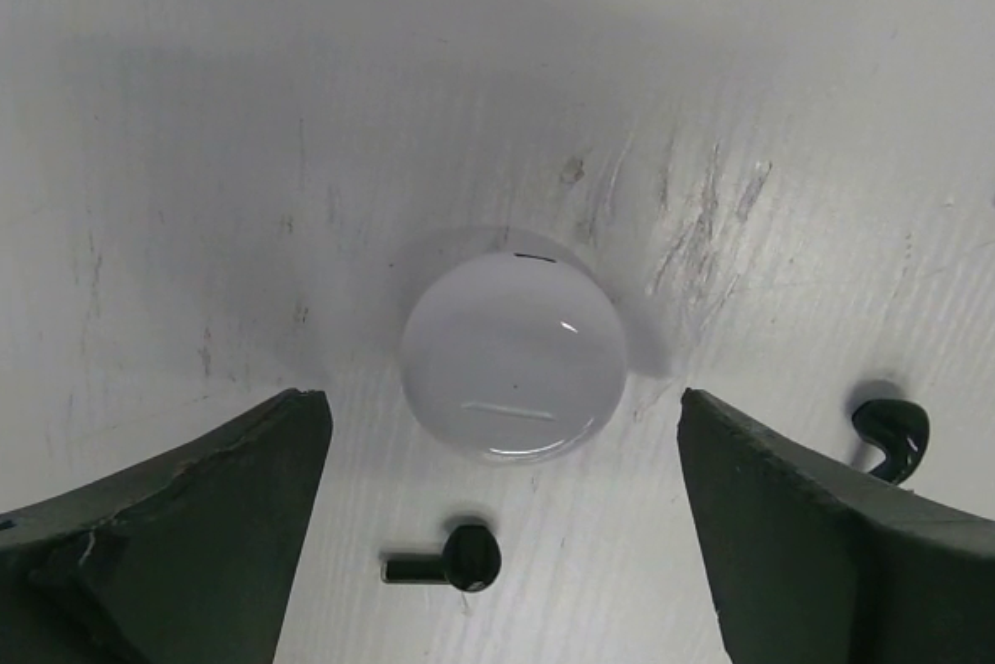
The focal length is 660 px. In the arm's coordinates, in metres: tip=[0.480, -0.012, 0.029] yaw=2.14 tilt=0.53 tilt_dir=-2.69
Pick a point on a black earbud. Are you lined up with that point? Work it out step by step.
Black earbud: pixel (468, 563)
Spot straight below the gripper: (497, 401)
Gap right in the picture ≈ -0.008 m
Gap up in the picture ≈ -0.050 m
Picture right, in the arm's axes = (cos(yaw), sin(yaw)) = (cos(2.14), sin(2.14)) = (-0.539, 0.842)
Picture up, in the arm's axes = (-sin(yaw), cos(yaw)) = (-0.842, -0.539)
Move = gap right · picture right + gap up · picture up = -0.008 · (-0.539, 0.842) + (-0.050) · (-0.842, -0.539) = (0.046, 0.020) m
Goal = tip + move = (0.480, -0.012) + (0.046, 0.020) = (0.526, 0.008) m
Length of the move = √(0.046² + 0.020²) = 0.050 m
Lined up (within 0.02 m)? 0.050 ≥ 0.02, so no
